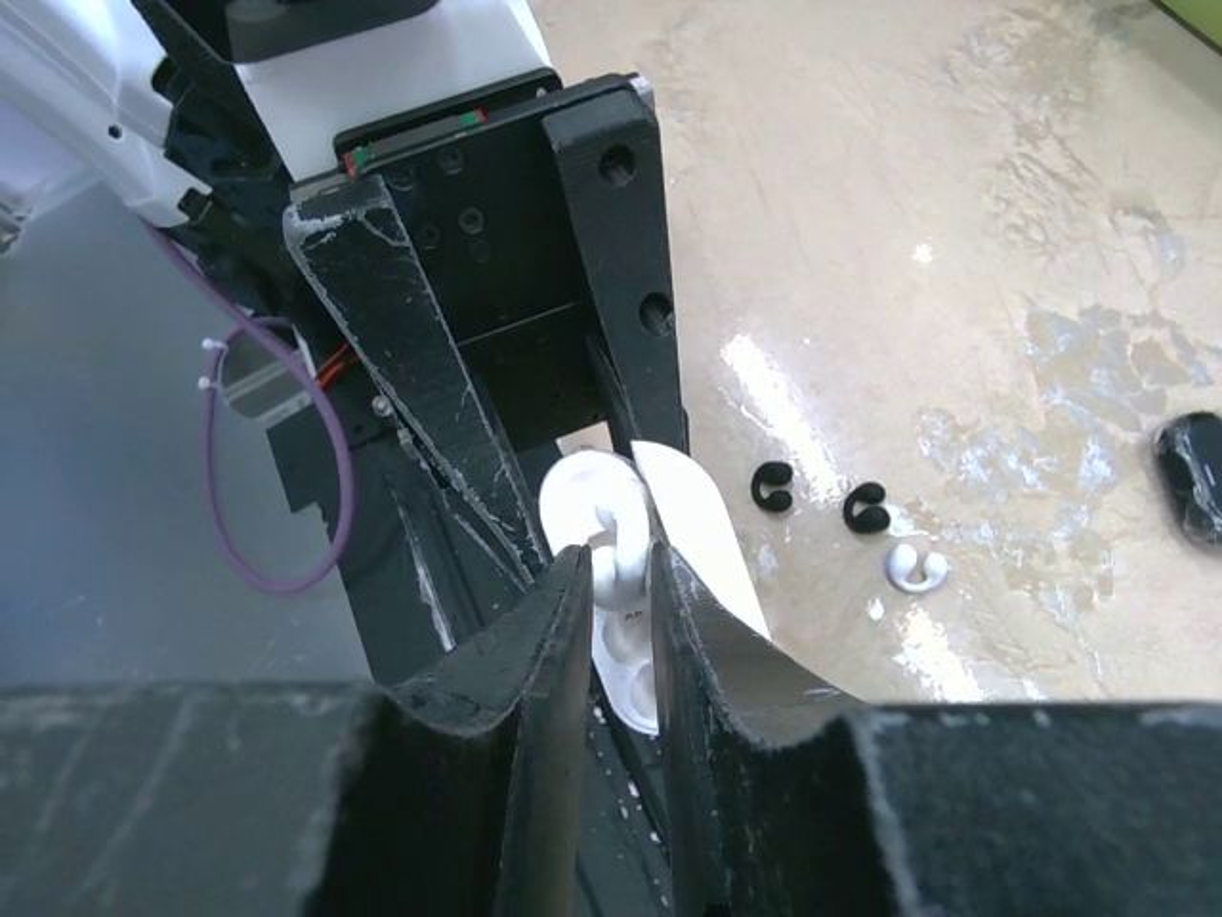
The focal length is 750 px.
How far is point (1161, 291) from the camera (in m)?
0.393
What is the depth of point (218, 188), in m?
0.273
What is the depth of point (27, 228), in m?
0.617
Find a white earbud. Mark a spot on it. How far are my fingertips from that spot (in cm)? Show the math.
Where the fingertips would meet: at (619, 560), depth ≈ 14.9 cm
White earbud: at (902, 562), depth ≈ 37.5 cm
Forward = object depth - fingertip depth = 37.5 - 14.9 = 22.6 cm
Right of the fingertips ≈ 13.9 cm
Down from the fingertips ≈ 2.8 cm
Straight-line distance = sqrt(forward^2 + right^2 + down^2) = sqrt(22.6^2 + 13.9^2 + 2.8^2) = 26.7 cm
